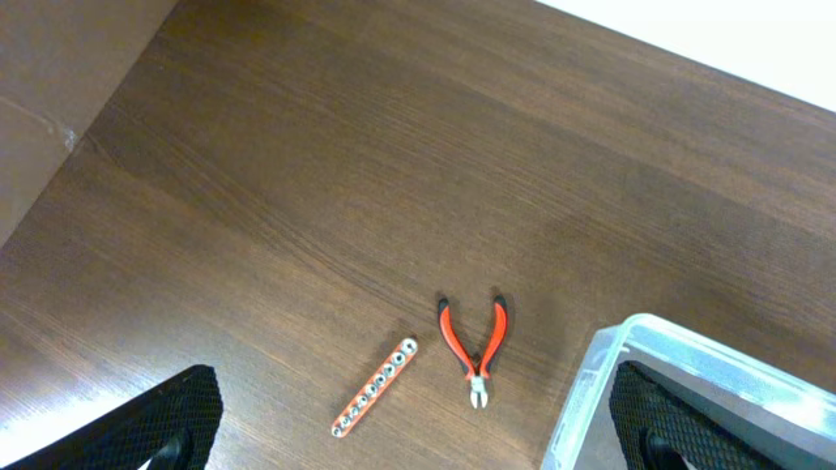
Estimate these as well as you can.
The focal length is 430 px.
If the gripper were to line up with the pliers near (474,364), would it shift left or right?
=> Confirmed: right.
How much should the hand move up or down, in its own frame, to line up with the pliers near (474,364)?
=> Go 9.3in down.
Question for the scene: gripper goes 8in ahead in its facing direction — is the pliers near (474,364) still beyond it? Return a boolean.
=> True
